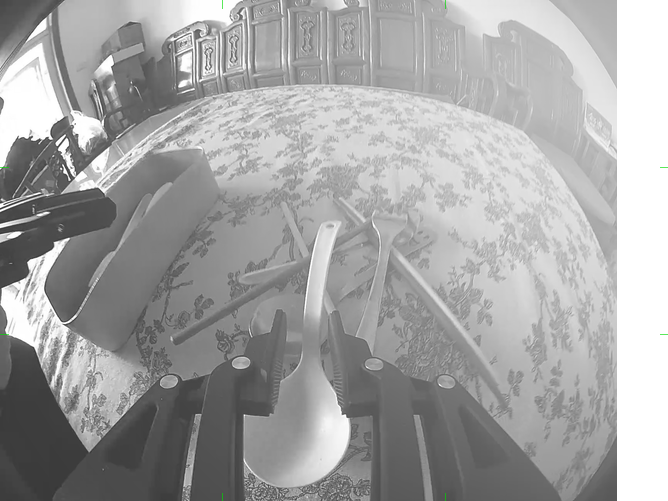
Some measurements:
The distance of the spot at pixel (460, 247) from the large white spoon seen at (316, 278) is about 4.9 inches.
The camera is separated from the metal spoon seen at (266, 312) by 5.6 inches.
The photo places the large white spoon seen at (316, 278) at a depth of 5.2 inches.
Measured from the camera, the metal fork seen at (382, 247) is 6.2 inches away.
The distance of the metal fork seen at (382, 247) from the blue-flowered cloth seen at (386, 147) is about 7.2 inches.
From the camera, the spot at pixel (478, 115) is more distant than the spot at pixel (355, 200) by 7.1 inches.
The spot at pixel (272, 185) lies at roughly 9.2 inches from the camera.
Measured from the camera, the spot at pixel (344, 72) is 35.9 inches away.
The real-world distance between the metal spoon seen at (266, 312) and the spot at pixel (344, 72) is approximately 49.7 inches.
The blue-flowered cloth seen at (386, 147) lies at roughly 10.5 inches from the camera.
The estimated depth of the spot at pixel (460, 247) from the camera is 6.5 inches.
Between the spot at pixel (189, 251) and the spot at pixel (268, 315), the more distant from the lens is the spot at pixel (189, 251).
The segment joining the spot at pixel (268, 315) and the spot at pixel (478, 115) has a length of 25.3 inches.
